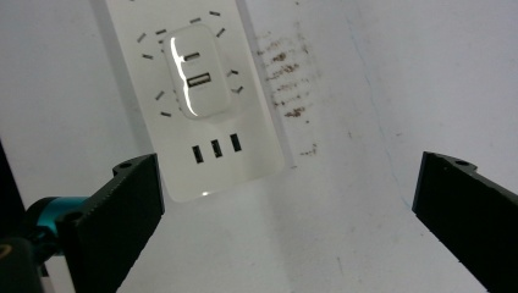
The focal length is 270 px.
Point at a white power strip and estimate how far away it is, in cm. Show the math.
Position in the image: (218, 150)
Edge pixels: (139, 103), (255, 66)
Span in pixels = √((255 - 139)² + (103 - 66)²) = 122 px
Physical span ≈ 8.4 cm
Depth = focal length · physical span / span in pixels = 270 · 8.4 / 122 = 18.6 cm
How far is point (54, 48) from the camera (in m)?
0.212
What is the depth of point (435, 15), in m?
0.205
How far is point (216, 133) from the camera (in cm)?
18.2
